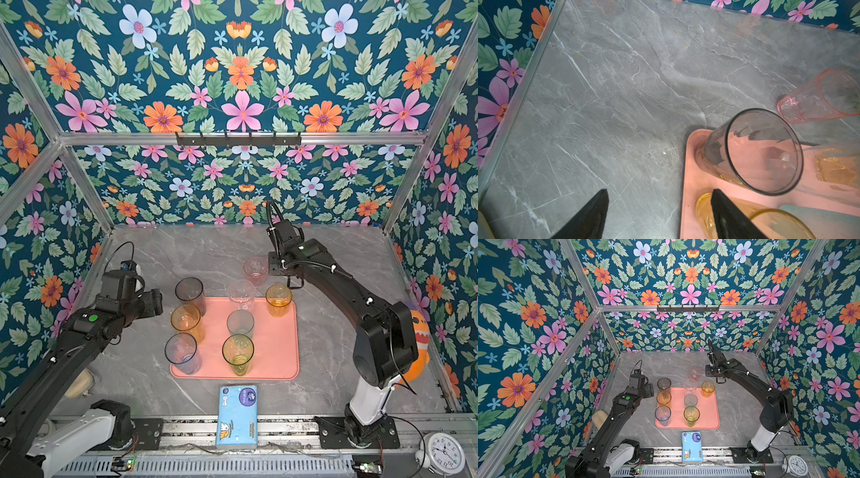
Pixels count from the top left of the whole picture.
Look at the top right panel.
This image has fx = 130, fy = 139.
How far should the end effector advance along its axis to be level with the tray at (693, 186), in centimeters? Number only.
11.2
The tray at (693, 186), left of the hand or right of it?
right
